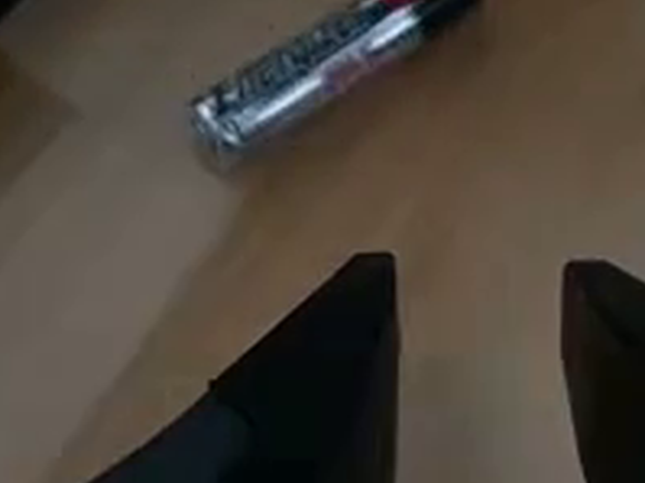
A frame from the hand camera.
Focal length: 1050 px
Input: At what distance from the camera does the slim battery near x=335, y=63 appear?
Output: Close to 13.1 centimeters.
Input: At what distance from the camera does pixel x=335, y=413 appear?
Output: Close to 7.3 centimeters.
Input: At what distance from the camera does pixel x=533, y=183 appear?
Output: Close to 13.5 centimeters.
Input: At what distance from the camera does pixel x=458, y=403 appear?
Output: Close to 12.6 centimeters.
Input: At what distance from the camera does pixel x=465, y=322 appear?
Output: Close to 12.9 centimeters.
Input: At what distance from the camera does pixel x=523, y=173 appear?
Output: Close to 13.6 centimeters.
